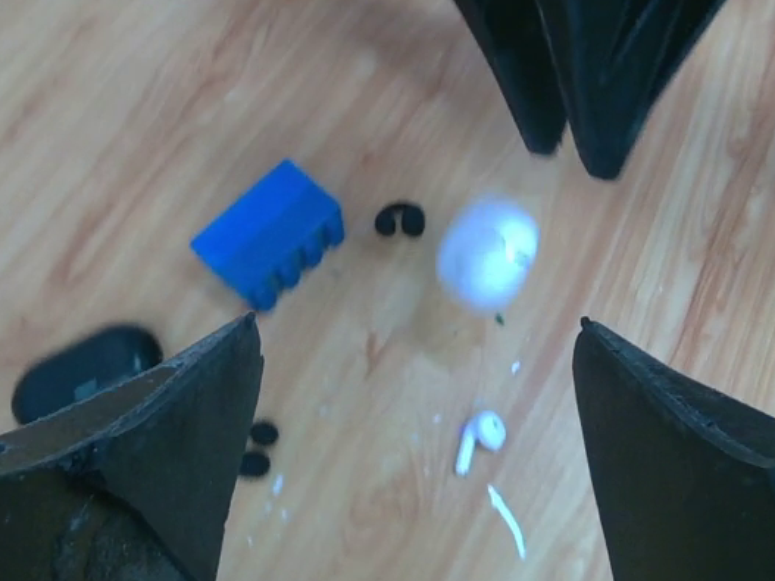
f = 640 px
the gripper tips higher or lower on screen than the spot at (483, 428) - higher
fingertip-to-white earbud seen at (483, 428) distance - 165 millimetres
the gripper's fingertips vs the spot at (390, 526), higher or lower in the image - higher
